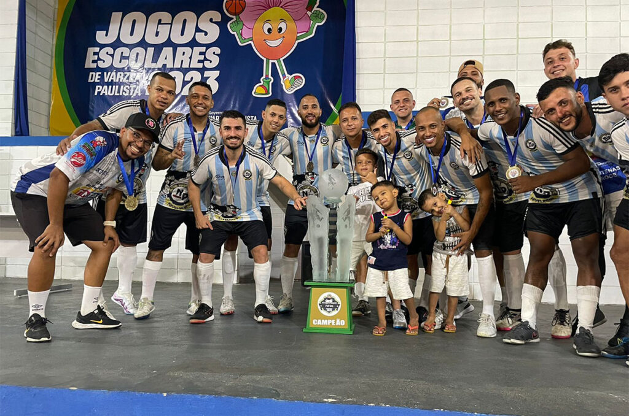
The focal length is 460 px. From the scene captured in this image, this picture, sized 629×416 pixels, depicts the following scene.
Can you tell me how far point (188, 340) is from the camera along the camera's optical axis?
8.68 feet

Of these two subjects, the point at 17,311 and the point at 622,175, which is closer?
the point at 622,175

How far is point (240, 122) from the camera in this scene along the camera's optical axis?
129 inches

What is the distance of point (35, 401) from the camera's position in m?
1.75

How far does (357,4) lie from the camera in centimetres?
652

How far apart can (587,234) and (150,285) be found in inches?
118

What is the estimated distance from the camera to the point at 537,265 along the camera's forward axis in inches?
112

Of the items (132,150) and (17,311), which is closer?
(132,150)

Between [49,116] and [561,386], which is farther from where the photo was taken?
[49,116]

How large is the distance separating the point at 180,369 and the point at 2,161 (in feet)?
17.7

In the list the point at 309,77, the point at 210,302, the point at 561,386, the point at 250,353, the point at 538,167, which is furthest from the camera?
the point at 309,77

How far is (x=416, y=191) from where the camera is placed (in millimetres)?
3350

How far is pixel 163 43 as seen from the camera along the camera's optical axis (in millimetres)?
6684

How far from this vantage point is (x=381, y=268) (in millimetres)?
3016

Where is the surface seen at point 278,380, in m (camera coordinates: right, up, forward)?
(-0.15, -0.71, 1.88)

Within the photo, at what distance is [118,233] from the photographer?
3.56m

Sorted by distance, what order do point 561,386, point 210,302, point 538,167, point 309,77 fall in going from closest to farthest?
1. point 561,386
2. point 538,167
3. point 210,302
4. point 309,77

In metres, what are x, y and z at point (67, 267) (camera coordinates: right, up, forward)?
(-3.16, -0.77, 5.88)

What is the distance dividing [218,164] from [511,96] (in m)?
1.98

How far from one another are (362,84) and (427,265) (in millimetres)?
3807

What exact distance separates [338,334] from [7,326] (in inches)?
85.6

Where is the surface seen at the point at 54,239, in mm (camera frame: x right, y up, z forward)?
(-1429, -174, 2529)

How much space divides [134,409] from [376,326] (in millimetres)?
1702
